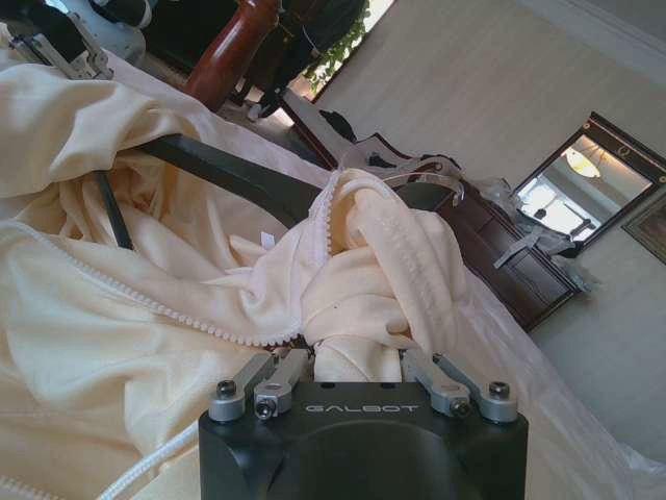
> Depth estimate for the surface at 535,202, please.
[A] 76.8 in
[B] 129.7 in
[B] 129.7 in
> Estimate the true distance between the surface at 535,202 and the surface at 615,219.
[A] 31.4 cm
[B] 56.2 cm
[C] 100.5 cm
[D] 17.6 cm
[B] 56.2 cm
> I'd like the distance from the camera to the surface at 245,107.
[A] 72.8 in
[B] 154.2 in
[B] 154.2 in
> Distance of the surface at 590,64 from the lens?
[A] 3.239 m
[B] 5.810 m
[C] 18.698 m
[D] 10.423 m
[A] 3.239 m
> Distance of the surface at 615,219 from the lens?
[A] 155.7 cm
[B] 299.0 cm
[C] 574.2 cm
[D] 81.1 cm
[B] 299.0 cm
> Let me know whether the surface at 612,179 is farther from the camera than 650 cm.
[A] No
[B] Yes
[A] No
